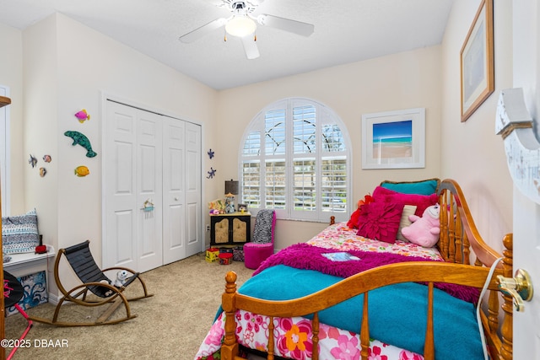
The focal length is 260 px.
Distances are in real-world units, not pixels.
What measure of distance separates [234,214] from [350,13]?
287 cm

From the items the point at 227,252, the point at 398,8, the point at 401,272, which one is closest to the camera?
the point at 401,272

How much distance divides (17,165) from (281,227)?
10.4ft

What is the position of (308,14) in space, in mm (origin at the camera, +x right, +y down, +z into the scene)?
(366, -1576, 2473)

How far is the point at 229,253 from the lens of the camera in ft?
12.2

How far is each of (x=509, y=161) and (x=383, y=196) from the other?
2099 mm

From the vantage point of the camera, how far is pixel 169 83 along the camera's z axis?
3615 millimetres

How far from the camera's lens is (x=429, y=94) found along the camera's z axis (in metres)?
3.07

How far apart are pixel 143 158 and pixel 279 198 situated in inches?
76.8

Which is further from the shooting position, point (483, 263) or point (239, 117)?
point (239, 117)

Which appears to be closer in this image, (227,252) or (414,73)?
(414,73)

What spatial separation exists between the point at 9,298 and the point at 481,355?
8.11 ft

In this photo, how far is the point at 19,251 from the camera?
7.89 feet

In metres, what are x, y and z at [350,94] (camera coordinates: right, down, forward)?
(1.09, -1.16, 3.50)

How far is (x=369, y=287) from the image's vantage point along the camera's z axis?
93cm

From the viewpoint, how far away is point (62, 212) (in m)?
2.47

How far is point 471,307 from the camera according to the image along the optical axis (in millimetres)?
1053

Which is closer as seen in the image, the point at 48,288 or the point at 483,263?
the point at 483,263

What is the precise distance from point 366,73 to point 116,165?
328cm

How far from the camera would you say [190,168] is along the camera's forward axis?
3.97 metres

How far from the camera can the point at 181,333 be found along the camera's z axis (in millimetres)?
2029

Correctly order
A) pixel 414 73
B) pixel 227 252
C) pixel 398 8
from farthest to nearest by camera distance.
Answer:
pixel 227 252 > pixel 414 73 > pixel 398 8

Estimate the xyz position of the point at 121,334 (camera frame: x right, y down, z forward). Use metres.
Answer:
(-1.16, 1.20, 2.01)
